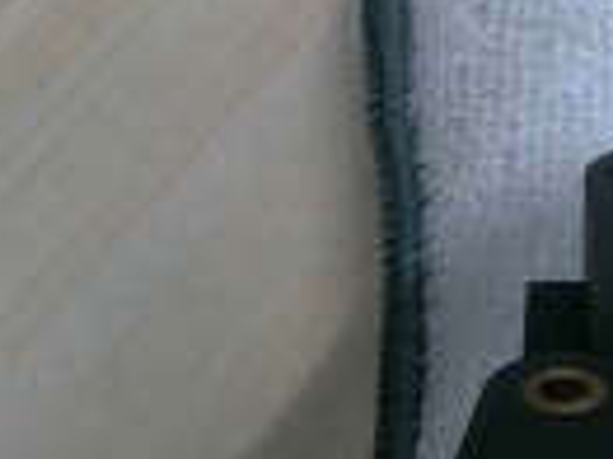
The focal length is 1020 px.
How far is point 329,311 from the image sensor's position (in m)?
0.13

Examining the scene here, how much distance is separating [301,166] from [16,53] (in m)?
0.04

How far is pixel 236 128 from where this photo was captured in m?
0.14

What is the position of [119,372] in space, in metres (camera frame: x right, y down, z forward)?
(-0.020, 0.016, 0.126)

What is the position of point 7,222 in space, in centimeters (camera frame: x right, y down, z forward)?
(-3.4, -0.1, 13.3)

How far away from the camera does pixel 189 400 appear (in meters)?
0.12

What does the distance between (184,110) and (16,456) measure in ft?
0.15

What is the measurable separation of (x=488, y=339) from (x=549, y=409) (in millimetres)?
33

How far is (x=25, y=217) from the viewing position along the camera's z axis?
0.437 feet

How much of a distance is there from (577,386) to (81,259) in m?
0.07

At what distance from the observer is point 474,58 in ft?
0.40

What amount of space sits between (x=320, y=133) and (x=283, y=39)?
0.01 metres

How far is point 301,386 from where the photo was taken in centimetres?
12.5

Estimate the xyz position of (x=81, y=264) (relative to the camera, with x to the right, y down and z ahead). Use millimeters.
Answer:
(-25, 4, 131)

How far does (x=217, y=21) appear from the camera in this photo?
0.14 meters

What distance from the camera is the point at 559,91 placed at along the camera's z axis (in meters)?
0.12

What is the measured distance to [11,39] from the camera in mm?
142

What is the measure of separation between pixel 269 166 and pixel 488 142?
0.103ft
